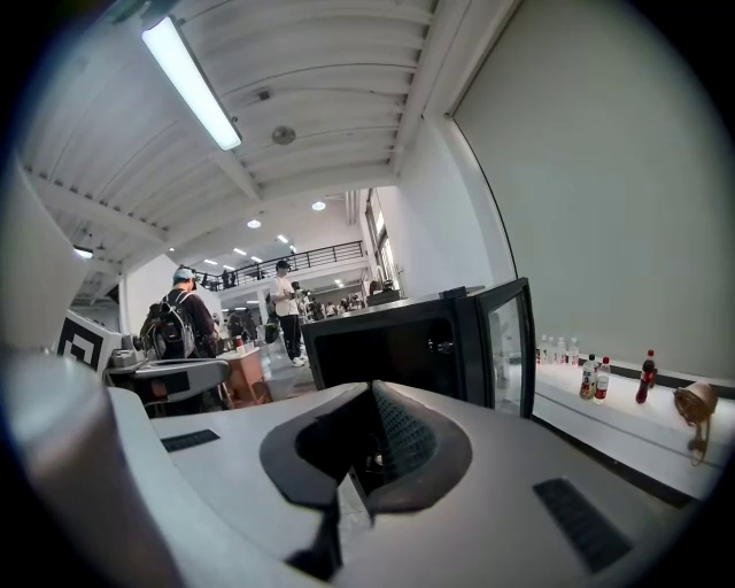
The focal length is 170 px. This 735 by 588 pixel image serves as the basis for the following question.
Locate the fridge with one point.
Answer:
(385, 345)

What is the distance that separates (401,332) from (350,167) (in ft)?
9.223

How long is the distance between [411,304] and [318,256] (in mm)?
4289

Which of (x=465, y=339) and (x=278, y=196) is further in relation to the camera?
(x=278, y=196)

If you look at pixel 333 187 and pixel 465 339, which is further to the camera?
pixel 333 187

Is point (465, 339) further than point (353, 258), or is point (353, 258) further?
point (353, 258)

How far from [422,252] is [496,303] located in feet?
7.082

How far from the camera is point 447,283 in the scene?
71.62 inches

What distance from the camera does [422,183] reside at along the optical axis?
1795mm

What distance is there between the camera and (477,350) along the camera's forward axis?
25.4 cm

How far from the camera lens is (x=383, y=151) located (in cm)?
205.4

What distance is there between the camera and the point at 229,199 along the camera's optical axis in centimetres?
206.1

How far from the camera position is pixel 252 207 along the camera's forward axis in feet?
6.985

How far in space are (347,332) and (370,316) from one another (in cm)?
8.9

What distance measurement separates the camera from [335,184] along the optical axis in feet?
7.456

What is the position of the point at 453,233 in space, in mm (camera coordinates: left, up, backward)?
(-776, 600, -1504)

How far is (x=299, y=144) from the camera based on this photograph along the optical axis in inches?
63.24

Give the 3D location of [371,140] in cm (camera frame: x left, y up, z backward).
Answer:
(-0.8, 205.3, -183.1)
